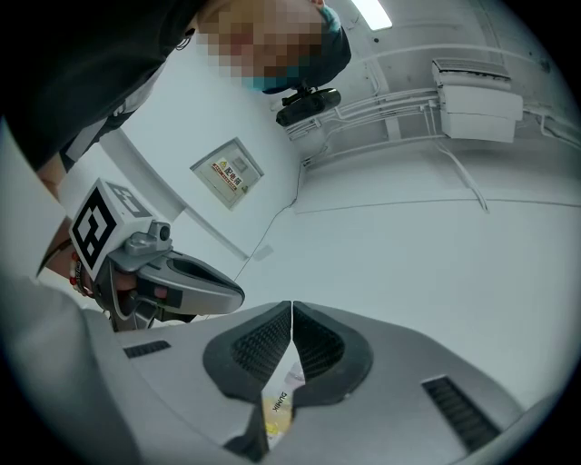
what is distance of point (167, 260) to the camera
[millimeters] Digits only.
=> 113
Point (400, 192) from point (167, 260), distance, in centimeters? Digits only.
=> 134.0
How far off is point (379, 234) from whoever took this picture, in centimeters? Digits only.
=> 82.1
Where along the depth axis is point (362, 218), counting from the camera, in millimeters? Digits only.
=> 978
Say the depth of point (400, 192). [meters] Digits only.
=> 0.922
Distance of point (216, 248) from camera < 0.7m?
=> No
